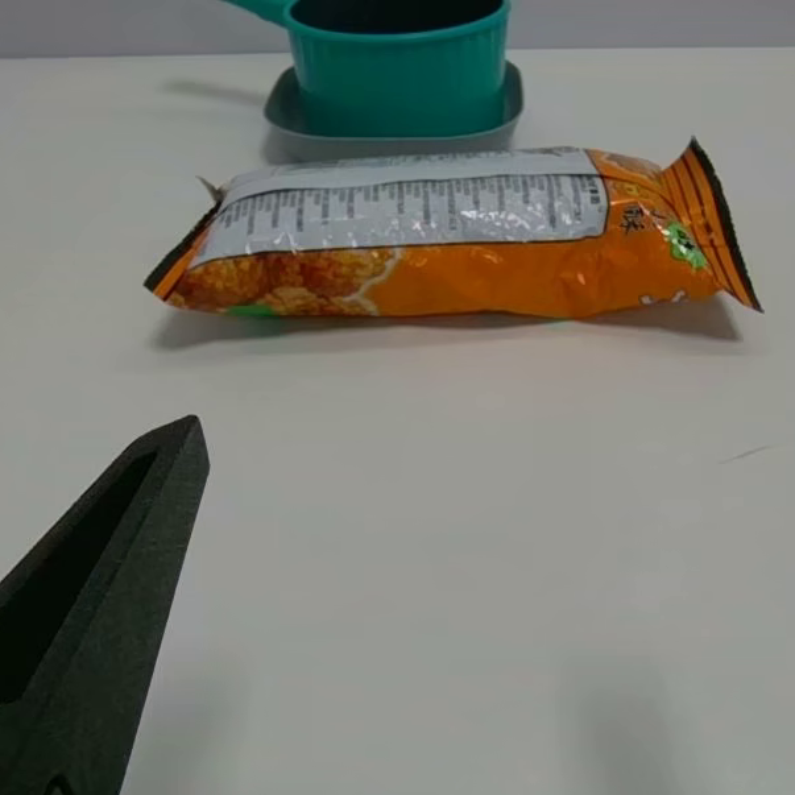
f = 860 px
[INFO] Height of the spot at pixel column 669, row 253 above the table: 33 mm
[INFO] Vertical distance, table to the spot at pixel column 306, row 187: 49 mm
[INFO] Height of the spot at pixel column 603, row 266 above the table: 27 mm
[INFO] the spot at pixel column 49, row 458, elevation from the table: 0 mm
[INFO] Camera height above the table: 186 mm
